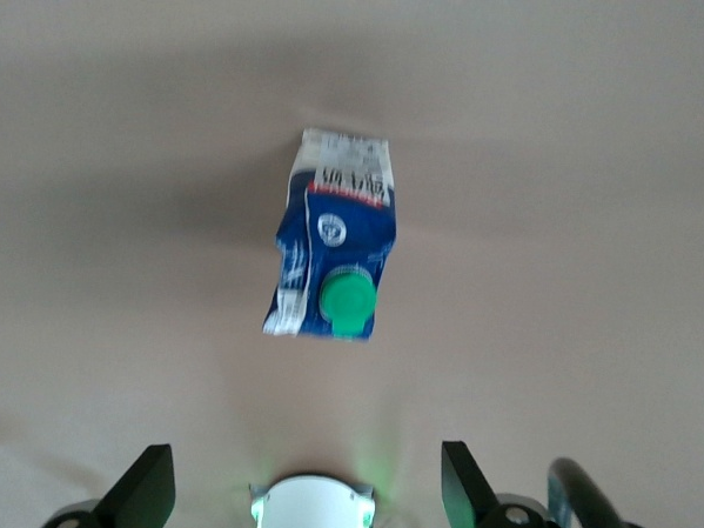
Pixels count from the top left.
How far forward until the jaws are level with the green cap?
about 95 millimeters

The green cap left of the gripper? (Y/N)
N

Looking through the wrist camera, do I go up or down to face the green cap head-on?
up

